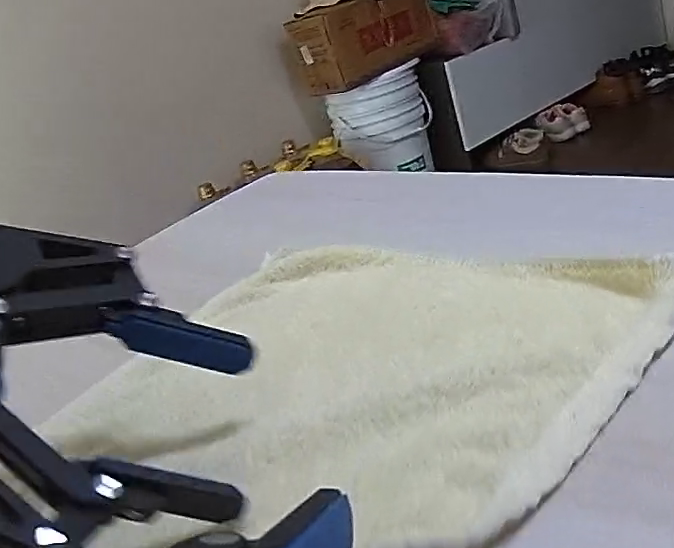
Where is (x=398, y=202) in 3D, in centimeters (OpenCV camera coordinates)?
(4.3, -5.1, 53.0)

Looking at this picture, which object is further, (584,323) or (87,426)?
(87,426)

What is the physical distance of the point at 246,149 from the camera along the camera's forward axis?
88.89 inches

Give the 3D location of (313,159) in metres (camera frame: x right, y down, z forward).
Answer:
(-0.073, -0.326, 2.129)

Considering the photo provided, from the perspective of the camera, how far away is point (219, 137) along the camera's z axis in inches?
86.31

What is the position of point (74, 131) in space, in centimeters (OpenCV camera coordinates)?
(-72.5, -38.5, 191.2)

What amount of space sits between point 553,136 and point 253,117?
1051 mm

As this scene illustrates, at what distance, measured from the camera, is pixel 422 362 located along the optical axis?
31.4 cm

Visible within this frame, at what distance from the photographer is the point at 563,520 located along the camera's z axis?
0.693ft

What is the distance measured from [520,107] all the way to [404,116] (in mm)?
544

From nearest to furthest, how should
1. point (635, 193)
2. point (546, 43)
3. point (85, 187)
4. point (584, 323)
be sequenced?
1. point (584, 323)
2. point (635, 193)
3. point (85, 187)
4. point (546, 43)

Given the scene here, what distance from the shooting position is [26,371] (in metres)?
0.477

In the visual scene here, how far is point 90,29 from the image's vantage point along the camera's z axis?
1.895 metres

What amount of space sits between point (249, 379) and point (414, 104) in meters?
2.005

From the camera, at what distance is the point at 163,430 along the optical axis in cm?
34.3

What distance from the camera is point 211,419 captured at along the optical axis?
13.21 inches

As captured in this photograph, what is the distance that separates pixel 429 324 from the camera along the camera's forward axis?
1.143ft

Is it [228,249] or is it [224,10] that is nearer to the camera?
[228,249]

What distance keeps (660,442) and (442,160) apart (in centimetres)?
227.6

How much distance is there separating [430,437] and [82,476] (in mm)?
127

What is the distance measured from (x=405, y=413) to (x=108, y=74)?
1893 mm

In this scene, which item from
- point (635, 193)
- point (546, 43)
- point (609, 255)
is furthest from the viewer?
point (546, 43)
